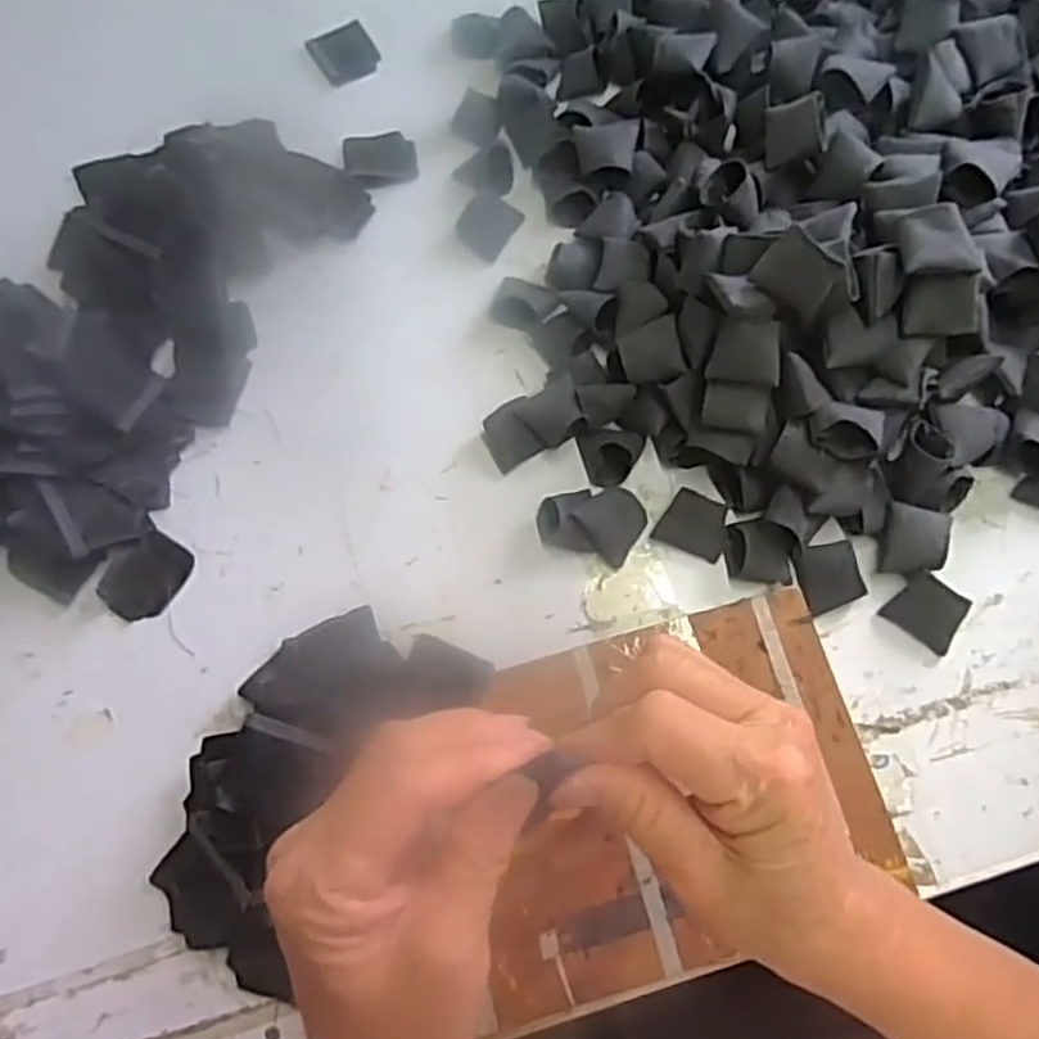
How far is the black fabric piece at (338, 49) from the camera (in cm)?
65.3
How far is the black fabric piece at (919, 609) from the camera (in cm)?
48.3
